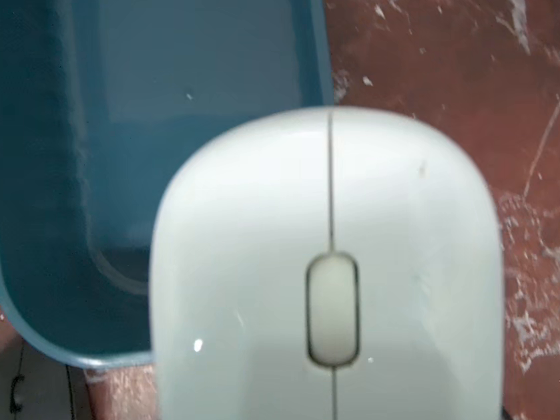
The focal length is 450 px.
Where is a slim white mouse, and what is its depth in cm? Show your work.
Position in the image: (328, 269)
Opposite edges: (152, 340), (502, 340)
Span in the image = 502 - 152 = 350 px
Physical span ~ 5.7 cm
Depth = focal length * physical span / span in the image = 450 * 5.7 / 350 = 7.3 cm
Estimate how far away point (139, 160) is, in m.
0.266
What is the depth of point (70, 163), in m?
0.256
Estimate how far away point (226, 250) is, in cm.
7.0
